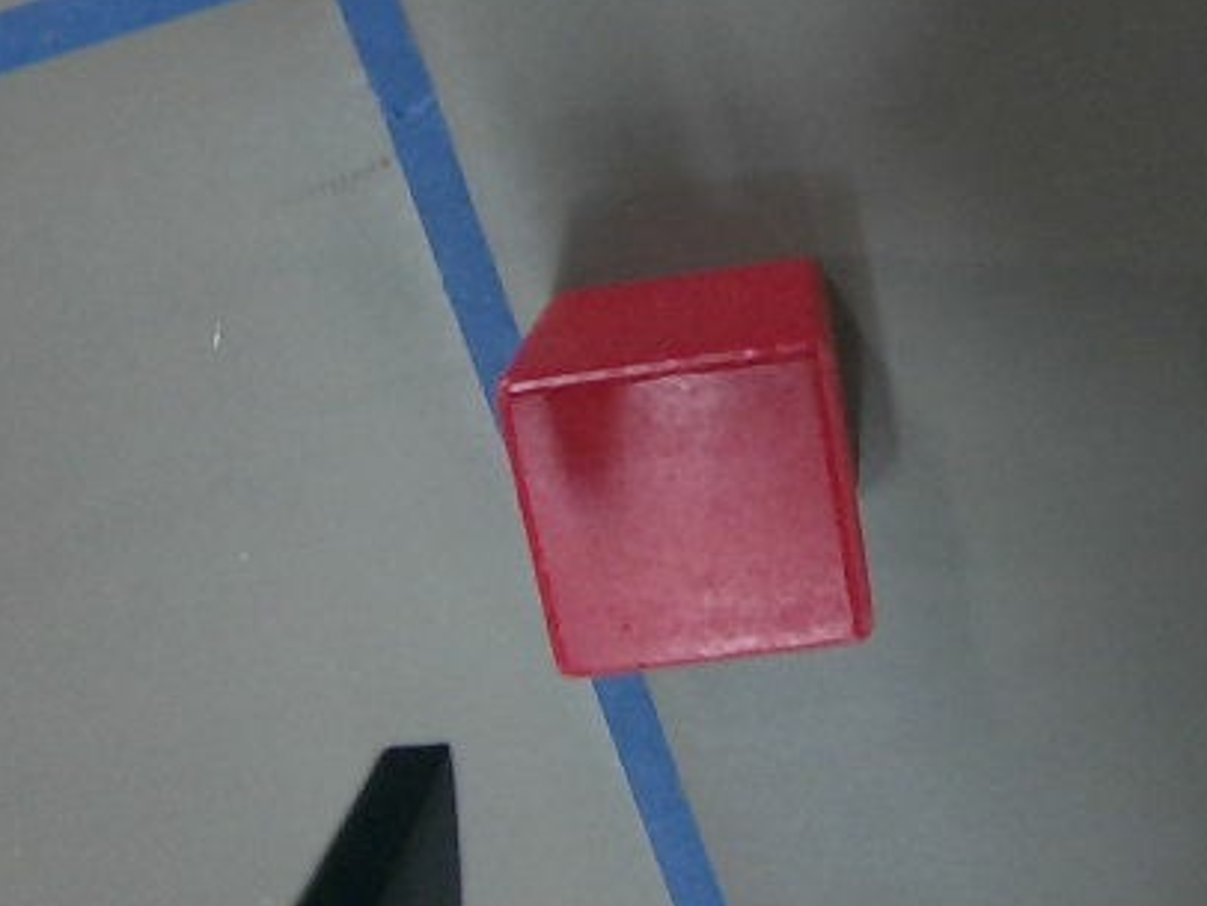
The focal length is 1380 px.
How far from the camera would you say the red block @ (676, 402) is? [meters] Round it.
0.20 meters.

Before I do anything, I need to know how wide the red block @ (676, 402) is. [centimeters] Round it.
5 centimeters.

